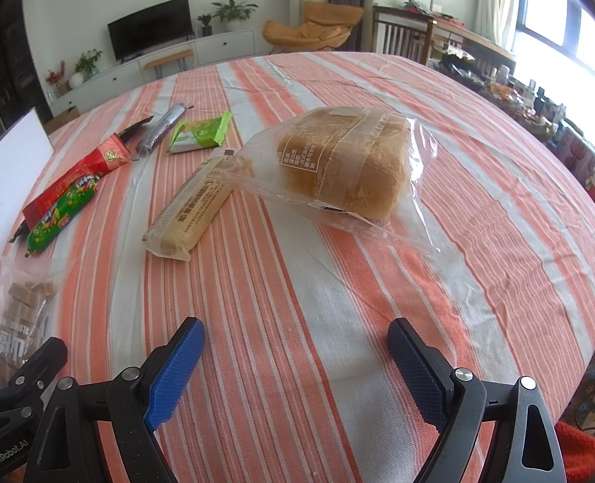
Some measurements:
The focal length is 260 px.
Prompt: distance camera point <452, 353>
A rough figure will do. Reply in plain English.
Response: 4 inches, roughly.

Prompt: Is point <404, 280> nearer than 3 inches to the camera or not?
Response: No

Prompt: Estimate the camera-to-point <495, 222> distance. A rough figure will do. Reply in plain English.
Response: Its depth is about 6 inches.

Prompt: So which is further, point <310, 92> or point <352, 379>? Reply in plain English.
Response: Point <310, 92> is deeper.

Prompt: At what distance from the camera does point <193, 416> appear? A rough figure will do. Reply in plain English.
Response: It's 4 inches away.

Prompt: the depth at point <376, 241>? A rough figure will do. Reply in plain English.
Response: About 6 inches.

